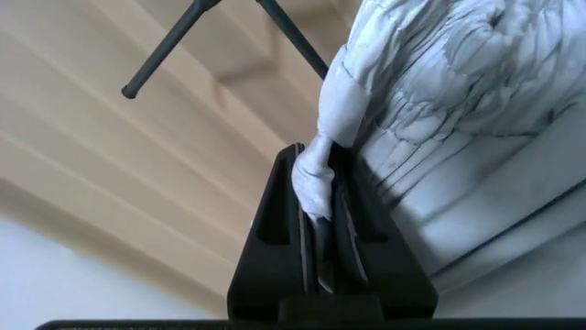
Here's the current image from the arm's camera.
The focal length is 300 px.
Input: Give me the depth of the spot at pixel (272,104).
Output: 73.6 cm
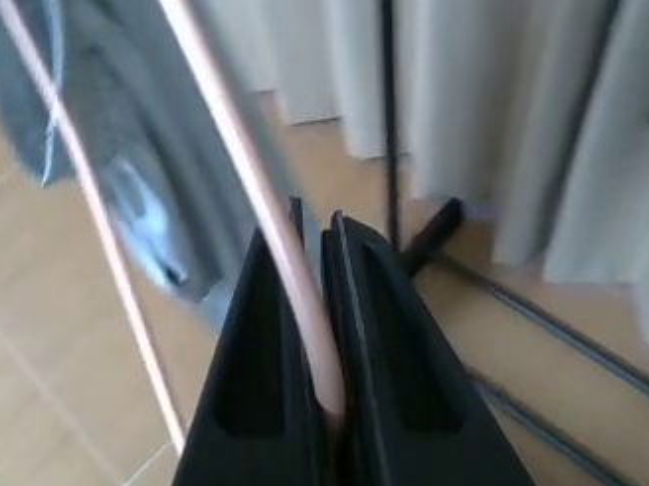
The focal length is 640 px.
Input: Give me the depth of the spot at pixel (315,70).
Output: 121.8 cm
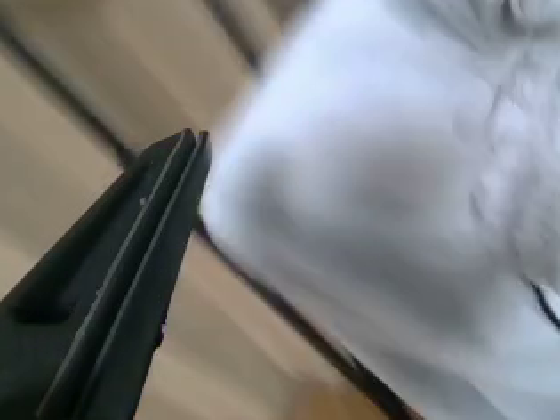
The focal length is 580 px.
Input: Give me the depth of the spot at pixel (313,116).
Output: 21.9 cm
